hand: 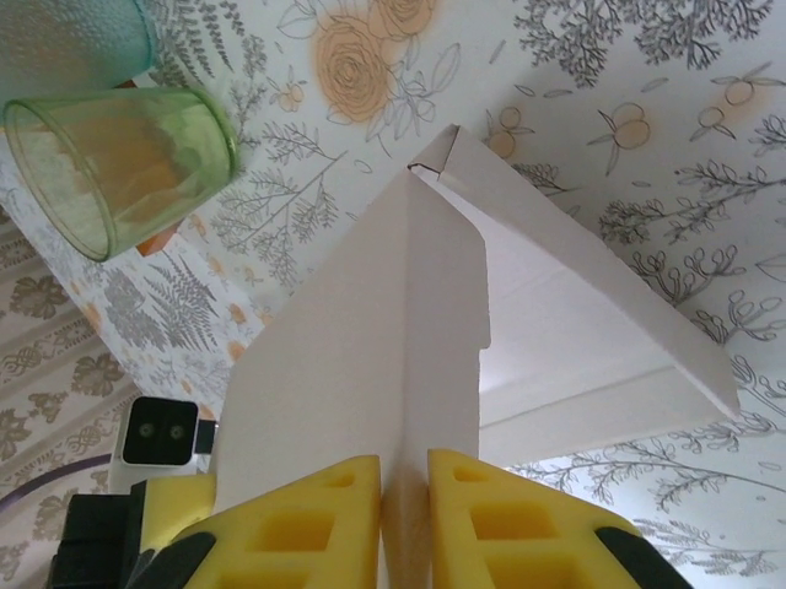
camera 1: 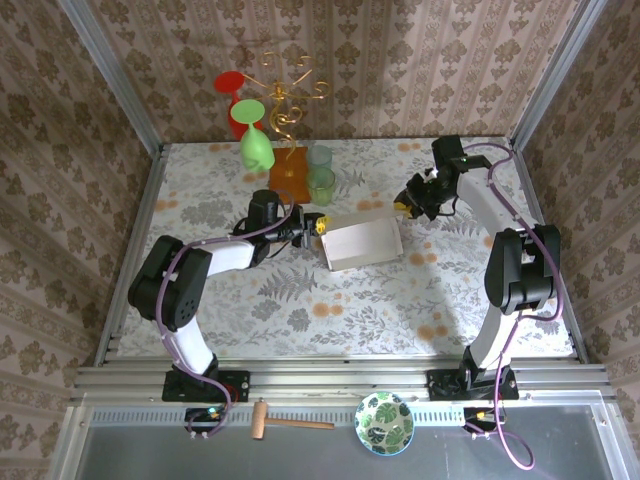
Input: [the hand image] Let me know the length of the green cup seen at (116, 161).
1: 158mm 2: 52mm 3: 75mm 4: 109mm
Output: 4
